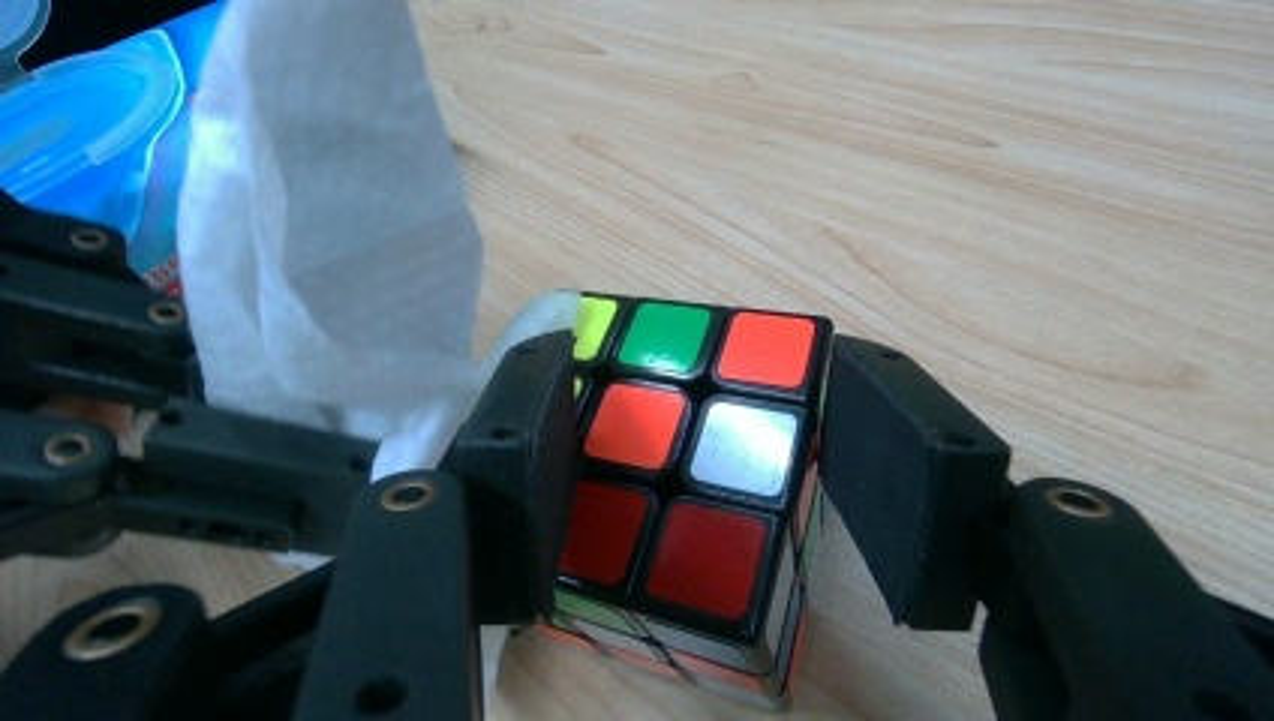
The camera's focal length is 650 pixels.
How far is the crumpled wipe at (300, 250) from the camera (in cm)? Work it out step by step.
Actual size ~ 4.0 cm
Edges: (191, 313), (454, 162)
Size in the image = sqrt((454 - 191)**2 + (313 - 162)**2) = 303 px
Depth = focal length * actual size / size in the image = 650 * 4.0 / 303 = 8.6 cm
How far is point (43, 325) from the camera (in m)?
0.103
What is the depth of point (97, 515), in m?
0.088
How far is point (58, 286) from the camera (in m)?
0.103
